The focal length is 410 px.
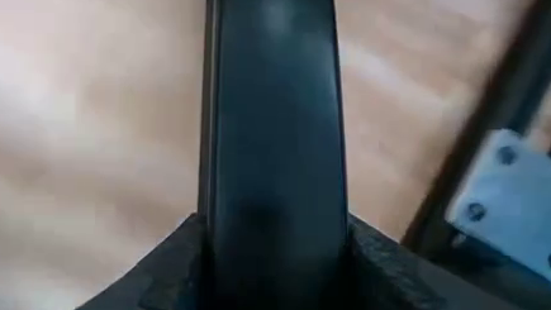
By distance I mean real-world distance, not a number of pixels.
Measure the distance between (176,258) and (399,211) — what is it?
137mm

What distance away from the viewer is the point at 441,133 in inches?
7.57

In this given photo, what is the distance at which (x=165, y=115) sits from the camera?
16.3cm

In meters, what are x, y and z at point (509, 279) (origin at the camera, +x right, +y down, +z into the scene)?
(0.092, 0.049, 0.169)

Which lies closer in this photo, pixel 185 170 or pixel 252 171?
pixel 252 171

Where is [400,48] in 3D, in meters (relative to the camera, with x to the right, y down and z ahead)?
(0.054, -0.046, 0.185)

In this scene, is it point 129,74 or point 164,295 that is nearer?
point 164,295

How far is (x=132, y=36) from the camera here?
15.9cm

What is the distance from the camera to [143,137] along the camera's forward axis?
162 mm

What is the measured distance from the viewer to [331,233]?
0.299ft

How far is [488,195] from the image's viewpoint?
19.0 cm

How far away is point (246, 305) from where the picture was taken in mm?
84

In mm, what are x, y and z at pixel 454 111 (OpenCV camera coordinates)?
(80, -19, 193)

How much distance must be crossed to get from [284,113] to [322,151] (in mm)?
12

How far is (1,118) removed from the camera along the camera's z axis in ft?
0.488

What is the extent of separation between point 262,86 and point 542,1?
6.75 inches

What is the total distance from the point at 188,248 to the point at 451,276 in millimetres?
47

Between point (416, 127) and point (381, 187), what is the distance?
1.23 inches

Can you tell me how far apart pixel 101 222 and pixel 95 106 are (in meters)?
0.046

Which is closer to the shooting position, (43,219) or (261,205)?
(261,205)

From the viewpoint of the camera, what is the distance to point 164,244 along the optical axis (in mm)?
80

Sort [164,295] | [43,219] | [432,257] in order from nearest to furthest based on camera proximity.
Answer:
[164,295]
[43,219]
[432,257]

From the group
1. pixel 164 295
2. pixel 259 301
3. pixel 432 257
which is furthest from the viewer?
pixel 432 257
